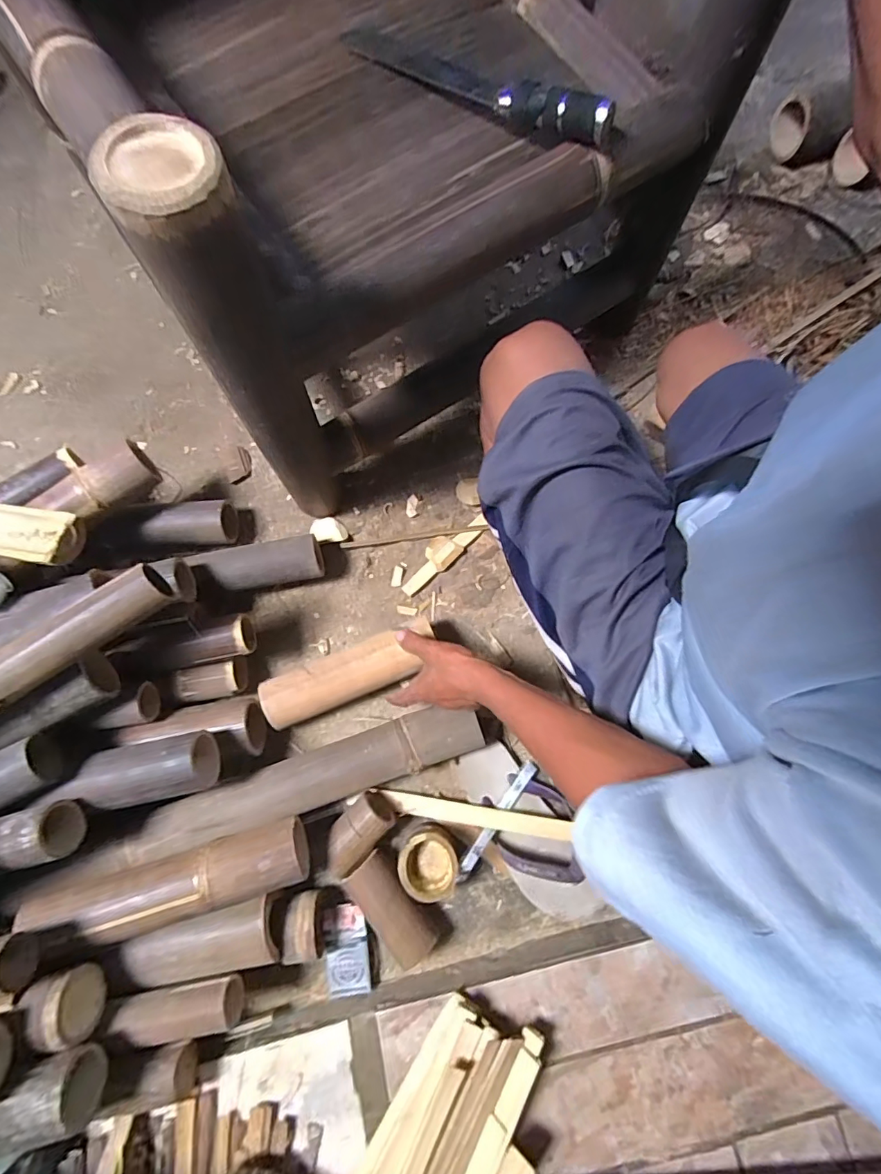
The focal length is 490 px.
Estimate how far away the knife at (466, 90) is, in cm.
49.3
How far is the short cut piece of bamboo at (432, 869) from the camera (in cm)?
62.4
